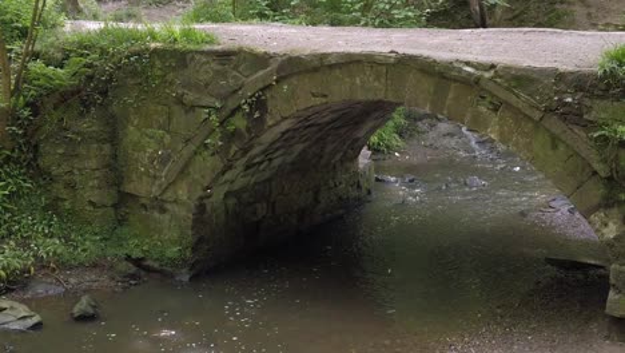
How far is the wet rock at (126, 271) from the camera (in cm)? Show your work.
Opposite edges: (114, 263), (139, 280)
Real size ≈ 33.9 cm
Size in pixels = √((139 − 114)² + (280 − 263)²) = 30 px
Focal length ≈ 760 px
Depth = focal length × real size / size in pixels = 760 × 33.9 / 30 = 858.8 cm
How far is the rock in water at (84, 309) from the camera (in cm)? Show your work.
Opposite edges: (70, 312), (98, 312)
Real size ≈ 27.6 cm
Size in pixels = 98 − 70 = 28 px
Depth = focal length × real size / size in pixels = 760 × 27.6 / 28 = 749.1 cm
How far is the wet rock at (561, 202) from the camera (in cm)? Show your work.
Opposite edges: (547, 205), (569, 201)
Real size ≈ 34.1 cm
Size in pixels = √((569 − 547)² + (205 − 201)²) = 22 px
Depth = focal length × real size / size in pixels = 760 × 34.1 / 22 = 1178.0 cm
